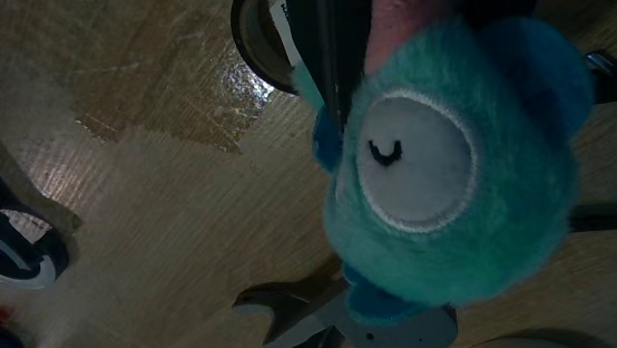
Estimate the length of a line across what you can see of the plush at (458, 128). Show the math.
Physical size ≈ 3.4 cm
Edge pixels: (350, 109), (570, 149)
Size in pixels = √((570 - 350)² + (149 - 109)²) = 224 px
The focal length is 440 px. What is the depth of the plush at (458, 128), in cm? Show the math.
Distance from the camera = focal length · physical size / size in pixels = 440 · 3.4 / 224 = 6.7 cm
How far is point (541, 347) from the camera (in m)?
0.246
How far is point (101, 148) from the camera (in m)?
0.218
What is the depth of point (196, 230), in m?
0.244
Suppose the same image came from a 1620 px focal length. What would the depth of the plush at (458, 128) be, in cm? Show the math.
Distance from the camera = focal length · physical size / size in pixels = 1620 · 3.4 / 224 = 24.6 cm
